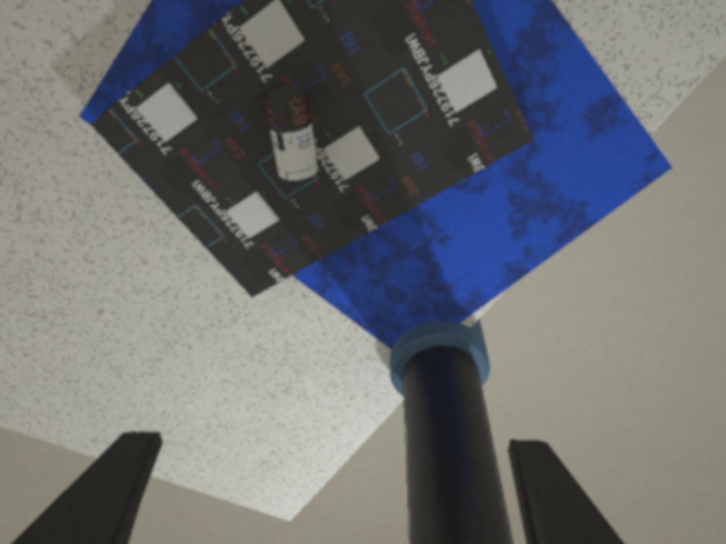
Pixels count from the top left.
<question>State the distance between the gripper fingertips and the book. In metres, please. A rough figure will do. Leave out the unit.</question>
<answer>0.29</answer>
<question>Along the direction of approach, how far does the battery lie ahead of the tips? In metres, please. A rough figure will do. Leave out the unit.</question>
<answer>0.27</answer>
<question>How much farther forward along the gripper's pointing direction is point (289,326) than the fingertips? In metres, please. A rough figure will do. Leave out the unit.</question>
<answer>0.31</answer>
